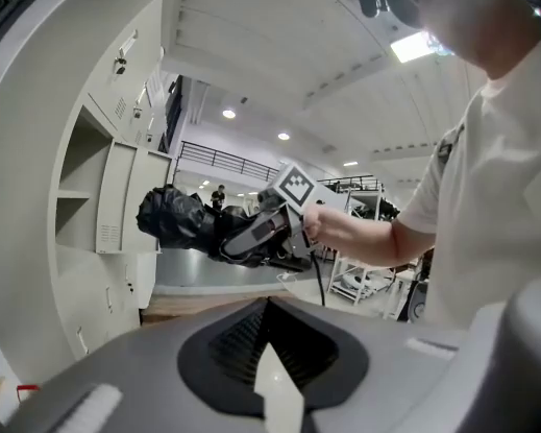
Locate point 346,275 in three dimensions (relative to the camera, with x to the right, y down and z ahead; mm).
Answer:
(1378, 1057, 2585)

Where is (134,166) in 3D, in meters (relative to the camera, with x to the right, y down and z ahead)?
(-0.510, -0.197, 0.467)

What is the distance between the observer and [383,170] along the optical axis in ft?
10.14

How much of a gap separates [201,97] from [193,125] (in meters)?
1.30

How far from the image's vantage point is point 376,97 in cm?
146.2

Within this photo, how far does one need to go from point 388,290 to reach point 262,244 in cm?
401.4

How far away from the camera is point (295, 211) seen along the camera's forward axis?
0.832 ft

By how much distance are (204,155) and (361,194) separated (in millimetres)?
5014

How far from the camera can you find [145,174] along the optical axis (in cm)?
50.7

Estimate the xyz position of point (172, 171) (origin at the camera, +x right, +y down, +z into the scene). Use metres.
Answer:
(-0.413, -0.195, 0.586)

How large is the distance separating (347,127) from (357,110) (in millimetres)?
420

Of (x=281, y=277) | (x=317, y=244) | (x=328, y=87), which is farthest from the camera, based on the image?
(x=281, y=277)

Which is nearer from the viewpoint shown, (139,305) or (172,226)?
(172,226)

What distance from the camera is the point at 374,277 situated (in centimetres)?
274.5

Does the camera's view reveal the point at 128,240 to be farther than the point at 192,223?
Yes

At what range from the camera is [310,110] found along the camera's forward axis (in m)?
1.87

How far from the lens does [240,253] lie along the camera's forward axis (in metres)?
0.24

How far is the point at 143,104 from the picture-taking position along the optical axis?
51.2cm

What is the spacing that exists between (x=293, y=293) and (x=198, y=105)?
18.360 ft

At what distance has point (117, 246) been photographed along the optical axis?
436mm

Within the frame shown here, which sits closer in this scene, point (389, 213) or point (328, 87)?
point (328, 87)

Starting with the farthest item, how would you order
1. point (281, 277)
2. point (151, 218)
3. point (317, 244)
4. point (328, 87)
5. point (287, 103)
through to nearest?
1. point (281, 277)
2. point (287, 103)
3. point (328, 87)
4. point (317, 244)
5. point (151, 218)

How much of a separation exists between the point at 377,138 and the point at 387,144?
267 millimetres
